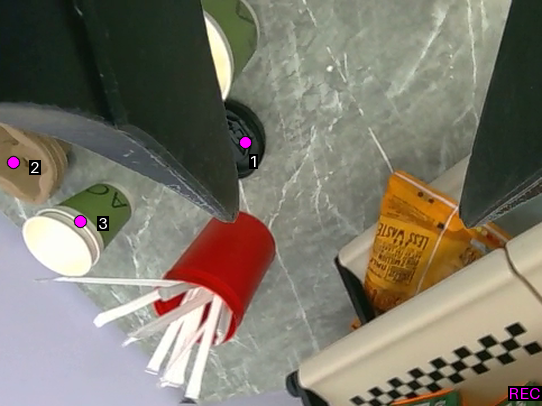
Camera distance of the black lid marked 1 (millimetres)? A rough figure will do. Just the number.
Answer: 522
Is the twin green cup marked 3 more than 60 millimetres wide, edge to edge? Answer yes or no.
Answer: Yes
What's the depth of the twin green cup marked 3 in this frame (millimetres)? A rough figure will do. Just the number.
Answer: 532
